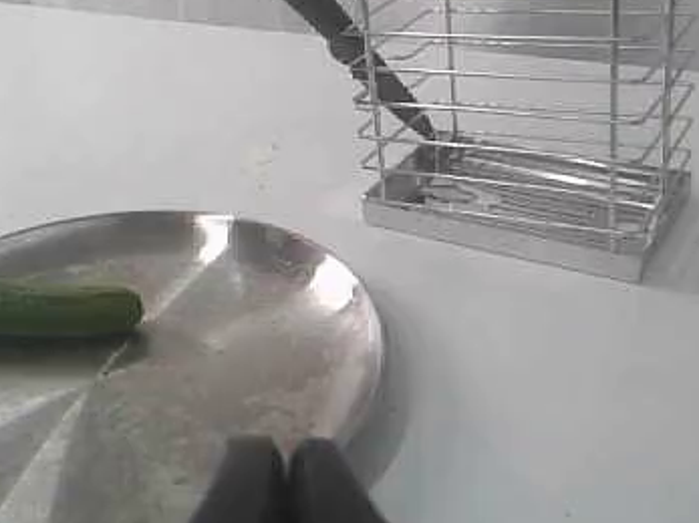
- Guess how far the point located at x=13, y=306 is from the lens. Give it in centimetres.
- 46.7 centimetres
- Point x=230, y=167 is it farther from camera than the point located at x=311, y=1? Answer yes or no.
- yes
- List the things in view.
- A round metal plate, a long green vegetable, a wire rack, a dark-handled object in the rack and the tips of a dark gripper.
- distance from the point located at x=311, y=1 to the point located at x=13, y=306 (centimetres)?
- 20.8 centimetres
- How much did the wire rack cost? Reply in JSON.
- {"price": null, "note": "can't tell from the photo"}
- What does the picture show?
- A gripper reaches over a shiny metal plate holding a green vegetable, with a wire rack holding a dark object behind it on a white surface.
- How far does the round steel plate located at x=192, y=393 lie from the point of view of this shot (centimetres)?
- 43.7 centimetres
